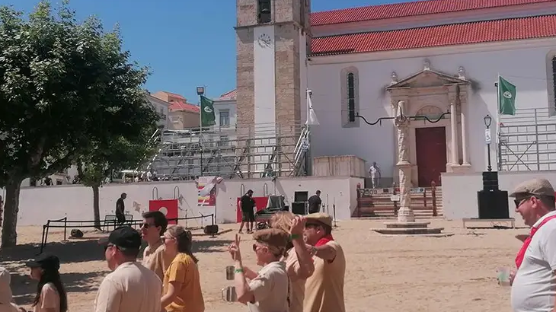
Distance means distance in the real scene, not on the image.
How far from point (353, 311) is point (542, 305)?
6.56 meters

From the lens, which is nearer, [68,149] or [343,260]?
[343,260]

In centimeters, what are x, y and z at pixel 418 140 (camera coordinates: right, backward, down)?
(717, -3159, -80)

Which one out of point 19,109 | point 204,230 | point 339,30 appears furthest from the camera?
point 339,30

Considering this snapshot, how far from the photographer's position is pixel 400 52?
32005mm

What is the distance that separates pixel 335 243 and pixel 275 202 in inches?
778

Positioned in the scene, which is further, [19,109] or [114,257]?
[19,109]

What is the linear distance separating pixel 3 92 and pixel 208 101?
728 inches

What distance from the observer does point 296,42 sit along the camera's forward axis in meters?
31.6

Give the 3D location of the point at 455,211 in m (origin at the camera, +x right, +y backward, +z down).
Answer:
(6.99, -24.28, 2.18)

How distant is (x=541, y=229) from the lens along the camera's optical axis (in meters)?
3.22

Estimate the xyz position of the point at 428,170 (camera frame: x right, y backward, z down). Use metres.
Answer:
(7.56, -31.06, 0.74)

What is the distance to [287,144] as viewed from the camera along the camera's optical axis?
3070cm

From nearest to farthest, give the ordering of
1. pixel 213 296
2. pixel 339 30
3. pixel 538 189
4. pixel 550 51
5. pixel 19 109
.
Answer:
pixel 538 189 < pixel 213 296 < pixel 19 109 < pixel 550 51 < pixel 339 30

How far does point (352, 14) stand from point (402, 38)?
20.5 ft

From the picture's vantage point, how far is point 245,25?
32496 millimetres

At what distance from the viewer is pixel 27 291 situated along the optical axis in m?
12.2

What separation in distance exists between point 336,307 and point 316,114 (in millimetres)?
29229

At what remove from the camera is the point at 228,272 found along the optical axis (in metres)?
4.65

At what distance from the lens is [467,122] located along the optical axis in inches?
1190

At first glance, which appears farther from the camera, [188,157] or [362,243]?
[188,157]

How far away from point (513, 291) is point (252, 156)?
90.6 ft

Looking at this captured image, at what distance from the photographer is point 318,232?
172 inches
